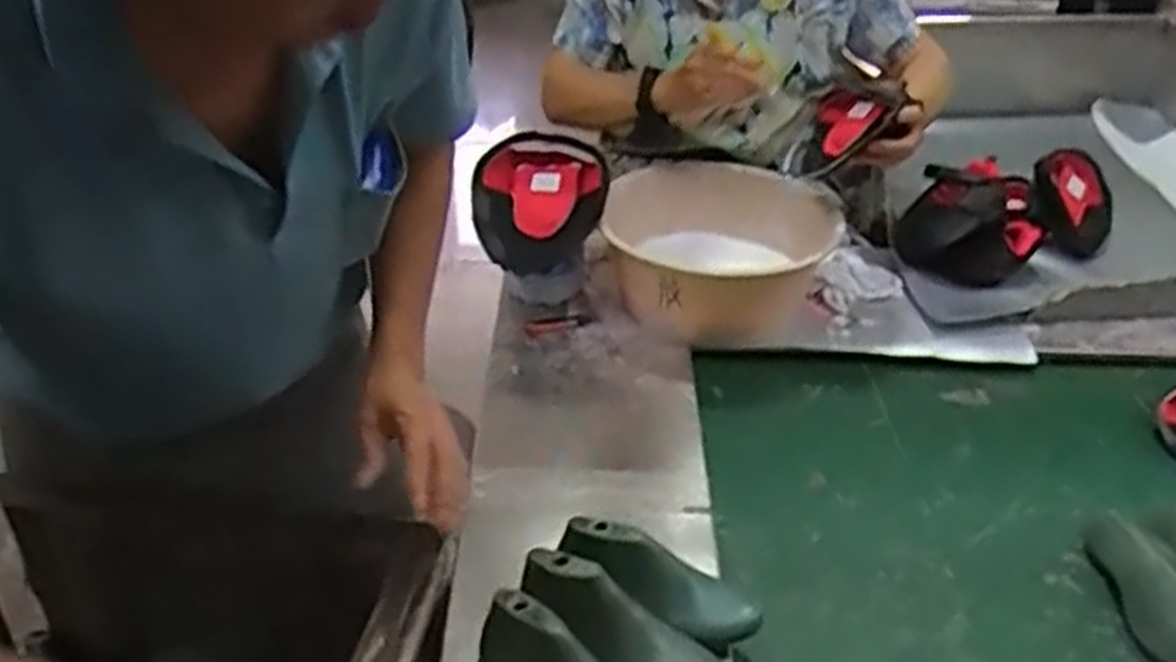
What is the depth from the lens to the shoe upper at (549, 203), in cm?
121.9
